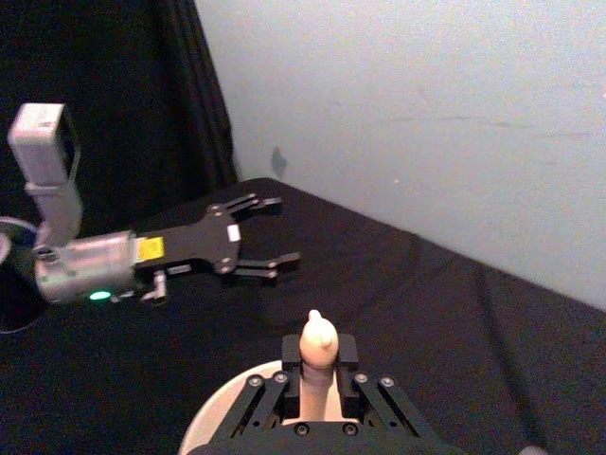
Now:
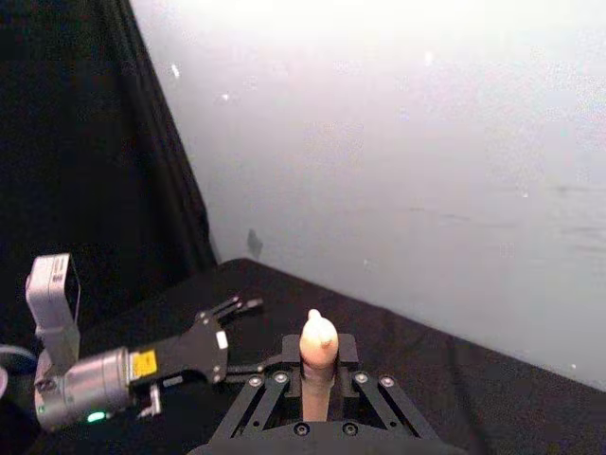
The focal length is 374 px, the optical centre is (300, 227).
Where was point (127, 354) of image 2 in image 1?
[133, 237]
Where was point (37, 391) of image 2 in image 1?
[37, 261]
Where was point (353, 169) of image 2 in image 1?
[396, 69]
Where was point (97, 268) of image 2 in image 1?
[116, 175]
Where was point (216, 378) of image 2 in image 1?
[224, 269]
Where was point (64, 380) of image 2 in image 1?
[66, 253]
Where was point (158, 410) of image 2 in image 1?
[162, 295]
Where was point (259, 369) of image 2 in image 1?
[272, 264]
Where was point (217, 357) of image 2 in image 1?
[227, 249]
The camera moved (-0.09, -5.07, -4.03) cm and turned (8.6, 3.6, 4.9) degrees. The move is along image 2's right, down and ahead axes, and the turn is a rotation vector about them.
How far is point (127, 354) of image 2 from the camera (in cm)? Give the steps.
Same point in image 1: (133, 237)
Lens distortion: small
Without the rotation = (133, 237) rotated by (-8.6, -3.6, -4.9) degrees = (105, 311)
Shift in y = 311 - 354 = -43 px
Pixels from centre = 311 - 227 = 84 px
Depth = (focal length × move down - pixels from centre × move ahead) / shift = (374 × (-5.07) - 84 × (-4.03)) / (-43) = (-1896.18 - (-338.52)) / (-43) = -1557.66 / (-43) = 36.2 cm
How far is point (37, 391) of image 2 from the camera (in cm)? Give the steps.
Same point in image 1: (37, 261)
Lens distortion: small
Without the rotation = (37, 261) rotated by (-8.6, -3.6, -4.9) degrees = (-2, 347)
Shift in y = 347 - 391 = -44 px
Pixels from centre = 347 - 227 = 120 px
Depth = (focal length × move down - pixels from centre × move ahead) / shift = (374 × (-5.07) - 120 × (-4.03)) / (-44) = (-1896.18 - (-483.6)) / (-44) = -1412.58 / (-44) = 32.1 cm
